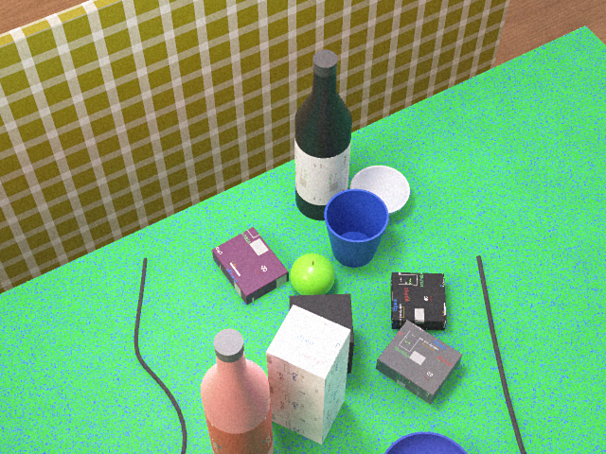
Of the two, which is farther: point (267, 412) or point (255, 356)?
point (255, 356)

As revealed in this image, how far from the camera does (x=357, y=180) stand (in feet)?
4.716

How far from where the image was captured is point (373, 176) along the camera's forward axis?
1.451m

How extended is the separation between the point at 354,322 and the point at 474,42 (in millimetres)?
773

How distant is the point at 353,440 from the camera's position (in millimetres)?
1244

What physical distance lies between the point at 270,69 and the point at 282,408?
639 millimetres

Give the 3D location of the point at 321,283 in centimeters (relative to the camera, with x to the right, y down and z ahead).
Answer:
(2.5, 7.6, 131.8)

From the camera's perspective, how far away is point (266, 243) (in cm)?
137.7

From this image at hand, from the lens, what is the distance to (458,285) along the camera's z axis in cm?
137.0

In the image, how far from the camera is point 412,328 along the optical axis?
1.298m

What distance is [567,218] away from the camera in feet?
4.695

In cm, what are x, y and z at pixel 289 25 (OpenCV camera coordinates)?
(-2.2, -32.2, 156.0)

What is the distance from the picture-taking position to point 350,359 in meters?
1.260

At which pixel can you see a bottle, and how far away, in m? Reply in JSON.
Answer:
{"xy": [237, 400], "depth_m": 1.045}

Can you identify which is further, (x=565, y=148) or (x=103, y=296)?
(x=565, y=148)

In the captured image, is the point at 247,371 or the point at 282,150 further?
the point at 282,150

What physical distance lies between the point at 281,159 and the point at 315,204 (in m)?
0.456

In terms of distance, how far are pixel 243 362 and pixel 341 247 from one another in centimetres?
35.8
